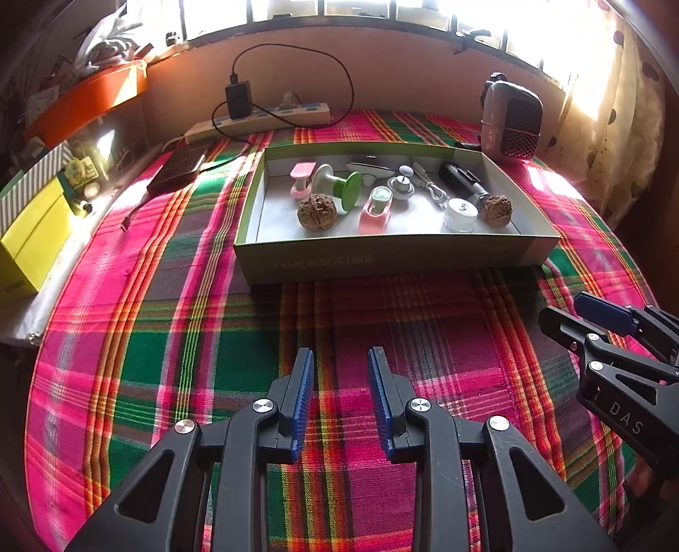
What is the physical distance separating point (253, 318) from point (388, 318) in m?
0.080

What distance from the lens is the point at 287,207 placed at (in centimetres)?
21.4

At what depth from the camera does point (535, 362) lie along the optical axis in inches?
5.06

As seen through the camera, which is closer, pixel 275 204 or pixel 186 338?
pixel 186 338

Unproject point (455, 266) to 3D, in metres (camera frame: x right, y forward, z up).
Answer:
(0.080, 0.167, 0.015)

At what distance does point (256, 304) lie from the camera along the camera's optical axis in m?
0.156

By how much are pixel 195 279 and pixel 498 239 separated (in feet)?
0.698

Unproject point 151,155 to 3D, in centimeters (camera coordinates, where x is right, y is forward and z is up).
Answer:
(-37.7, 37.4, 26.7)

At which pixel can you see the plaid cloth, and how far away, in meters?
[178, 323], 0.146 meters

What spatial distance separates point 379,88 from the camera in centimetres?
42.1

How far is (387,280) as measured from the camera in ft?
0.550

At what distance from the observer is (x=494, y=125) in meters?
0.268

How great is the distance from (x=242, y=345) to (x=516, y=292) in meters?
0.190

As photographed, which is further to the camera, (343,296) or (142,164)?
(142,164)

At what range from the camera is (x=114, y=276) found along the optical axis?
171 millimetres

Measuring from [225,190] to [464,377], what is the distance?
26.7 centimetres

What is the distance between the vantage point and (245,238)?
6.24 inches

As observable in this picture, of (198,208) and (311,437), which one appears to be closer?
(311,437)
